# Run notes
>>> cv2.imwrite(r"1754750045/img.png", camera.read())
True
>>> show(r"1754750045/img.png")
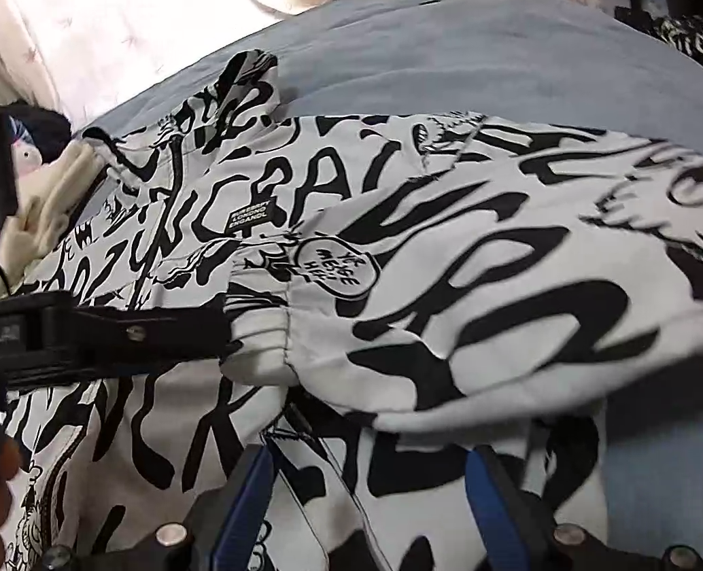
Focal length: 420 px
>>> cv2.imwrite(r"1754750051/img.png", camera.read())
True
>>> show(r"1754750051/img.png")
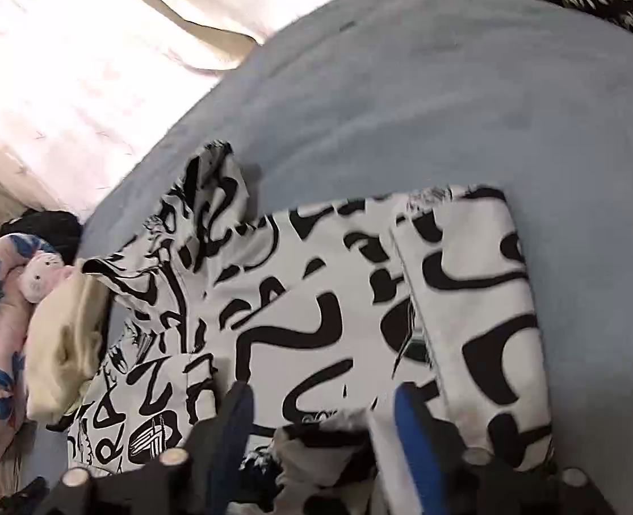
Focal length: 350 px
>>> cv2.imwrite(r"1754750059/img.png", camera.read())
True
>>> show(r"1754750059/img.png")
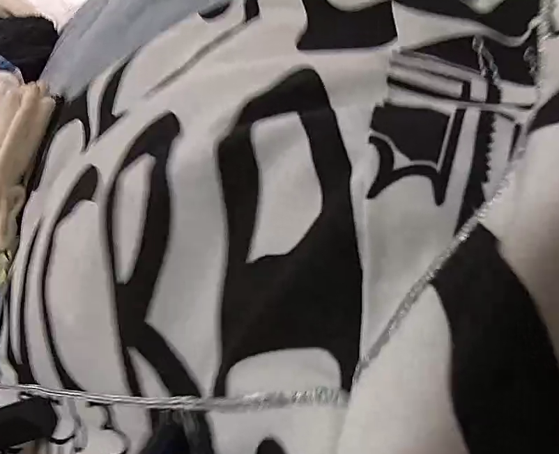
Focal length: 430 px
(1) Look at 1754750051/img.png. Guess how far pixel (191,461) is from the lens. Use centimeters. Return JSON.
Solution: {"estimate_cm": 6.9}
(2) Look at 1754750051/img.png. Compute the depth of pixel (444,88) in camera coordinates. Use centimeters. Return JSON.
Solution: {"estimate_cm": 31.6}
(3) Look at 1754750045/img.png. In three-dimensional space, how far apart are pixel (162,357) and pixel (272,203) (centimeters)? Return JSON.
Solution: {"estimate_cm": 22.9}
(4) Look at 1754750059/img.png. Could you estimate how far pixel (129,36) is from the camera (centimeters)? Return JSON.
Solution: {"estimate_cm": 43.4}
